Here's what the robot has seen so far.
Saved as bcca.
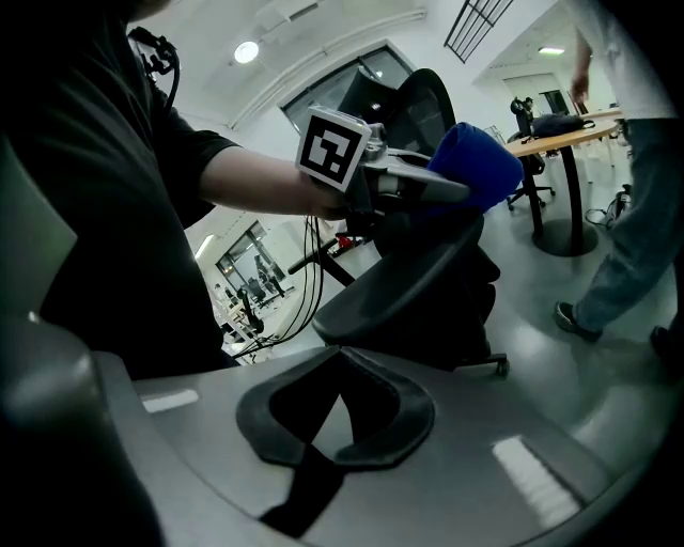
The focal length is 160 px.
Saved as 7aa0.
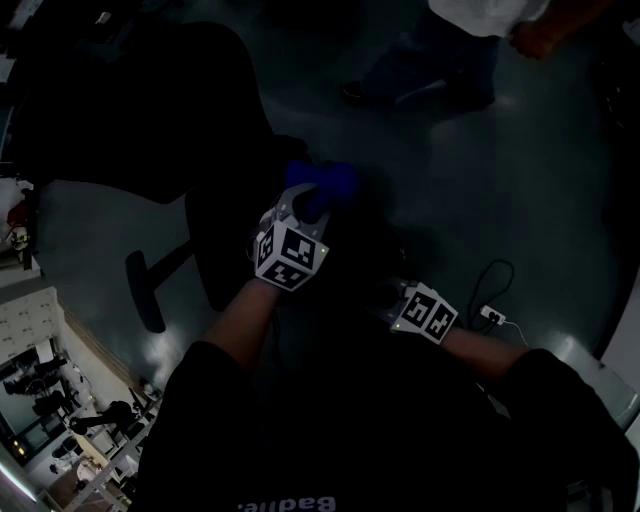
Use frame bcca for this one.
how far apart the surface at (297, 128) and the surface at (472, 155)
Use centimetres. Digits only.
493

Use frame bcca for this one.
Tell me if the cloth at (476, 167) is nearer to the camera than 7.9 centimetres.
No.

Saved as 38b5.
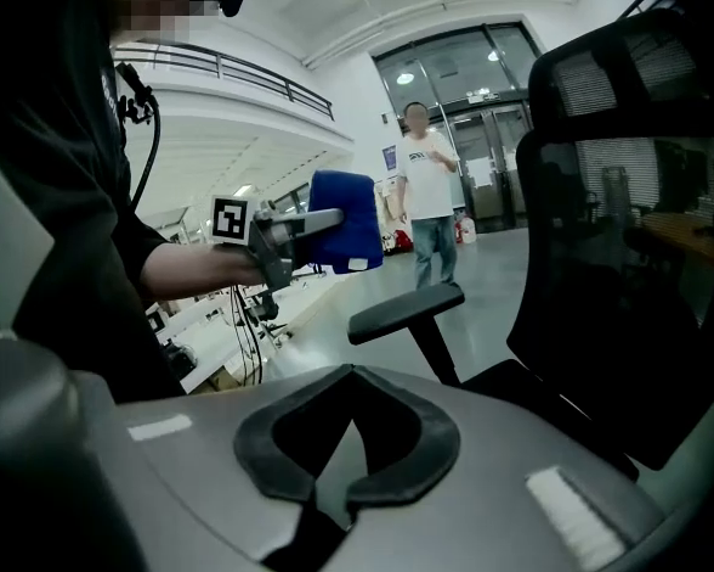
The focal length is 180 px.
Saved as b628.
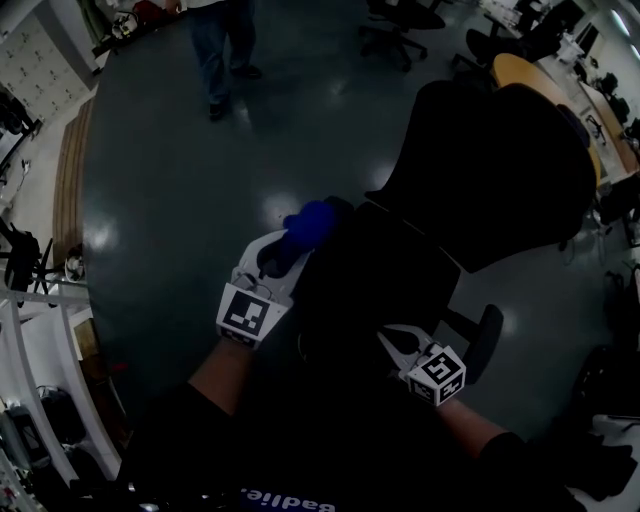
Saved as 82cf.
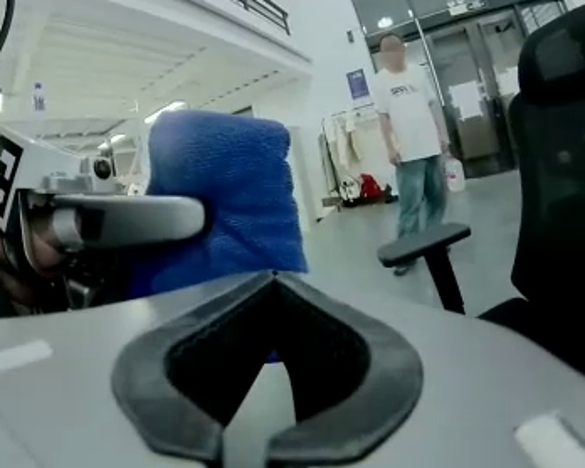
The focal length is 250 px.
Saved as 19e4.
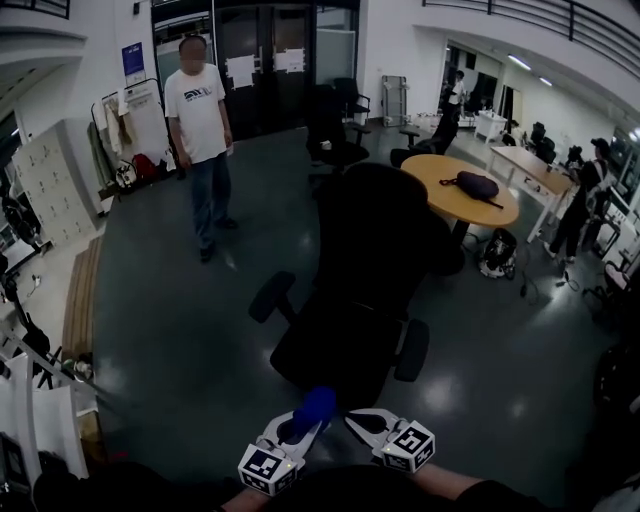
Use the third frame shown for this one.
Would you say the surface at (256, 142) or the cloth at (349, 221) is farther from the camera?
surface at (256, 142)

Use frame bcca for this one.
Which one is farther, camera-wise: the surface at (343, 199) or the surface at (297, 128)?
surface at (297, 128)

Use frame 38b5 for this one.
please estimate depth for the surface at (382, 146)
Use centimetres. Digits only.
300

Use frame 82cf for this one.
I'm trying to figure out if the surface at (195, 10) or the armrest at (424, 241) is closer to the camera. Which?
armrest at (424, 241)

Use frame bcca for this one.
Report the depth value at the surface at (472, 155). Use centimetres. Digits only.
12

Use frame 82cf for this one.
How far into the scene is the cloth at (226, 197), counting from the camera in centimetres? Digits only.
14

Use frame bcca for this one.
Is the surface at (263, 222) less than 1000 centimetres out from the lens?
Yes.

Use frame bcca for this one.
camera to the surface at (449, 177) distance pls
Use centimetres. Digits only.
15

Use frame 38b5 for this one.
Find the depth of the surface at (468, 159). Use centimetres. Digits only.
273

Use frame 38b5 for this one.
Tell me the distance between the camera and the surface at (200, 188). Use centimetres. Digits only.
256

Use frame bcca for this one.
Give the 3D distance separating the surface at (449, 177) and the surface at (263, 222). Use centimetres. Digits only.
500

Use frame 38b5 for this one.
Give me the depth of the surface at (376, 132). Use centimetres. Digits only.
291

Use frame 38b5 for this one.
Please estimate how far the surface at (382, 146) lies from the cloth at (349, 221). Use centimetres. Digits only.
382

